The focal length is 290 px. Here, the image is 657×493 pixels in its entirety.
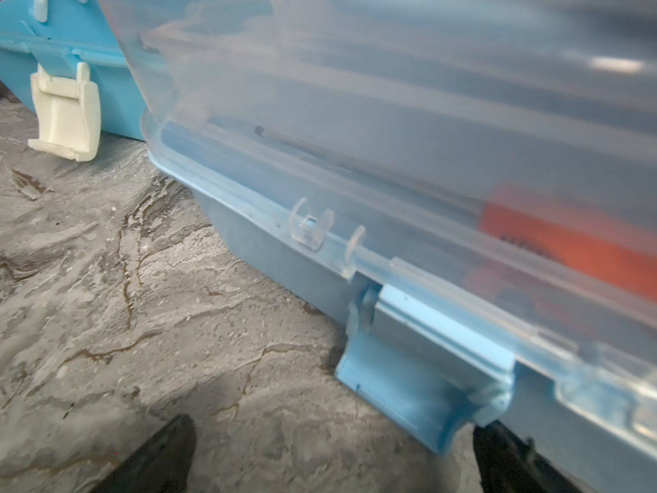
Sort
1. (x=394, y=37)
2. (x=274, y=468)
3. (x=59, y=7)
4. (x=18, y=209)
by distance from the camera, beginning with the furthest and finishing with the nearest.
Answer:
(x=59, y=7) → (x=18, y=209) → (x=274, y=468) → (x=394, y=37)

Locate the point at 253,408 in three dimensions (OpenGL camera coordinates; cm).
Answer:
(-3.2, -6.4, -12.7)

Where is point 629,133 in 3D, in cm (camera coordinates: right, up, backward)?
(5.1, 1.8, -4.8)

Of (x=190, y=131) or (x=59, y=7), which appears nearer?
(x=190, y=131)

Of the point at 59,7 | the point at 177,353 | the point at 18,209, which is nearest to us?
the point at 177,353

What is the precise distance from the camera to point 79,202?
0.202 m

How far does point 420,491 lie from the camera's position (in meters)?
0.107

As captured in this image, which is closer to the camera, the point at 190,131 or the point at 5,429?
the point at 190,131

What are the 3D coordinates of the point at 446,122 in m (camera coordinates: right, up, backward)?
(0.025, 0.024, -0.059)

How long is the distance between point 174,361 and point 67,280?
0.289 ft

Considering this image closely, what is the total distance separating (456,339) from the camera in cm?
6.5

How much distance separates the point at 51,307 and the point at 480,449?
210mm

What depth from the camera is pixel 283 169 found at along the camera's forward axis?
83mm

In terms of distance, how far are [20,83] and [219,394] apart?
0.953ft

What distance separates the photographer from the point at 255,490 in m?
0.113

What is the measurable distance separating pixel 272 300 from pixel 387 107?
11.1cm

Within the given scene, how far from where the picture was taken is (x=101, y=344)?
149 millimetres

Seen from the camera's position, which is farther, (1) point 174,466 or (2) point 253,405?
(2) point 253,405

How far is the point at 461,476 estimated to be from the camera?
0.108m

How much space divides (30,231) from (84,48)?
114mm

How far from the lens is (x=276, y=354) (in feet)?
0.452

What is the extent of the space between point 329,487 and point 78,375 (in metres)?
0.124

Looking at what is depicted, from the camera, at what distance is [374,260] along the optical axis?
7.0 cm
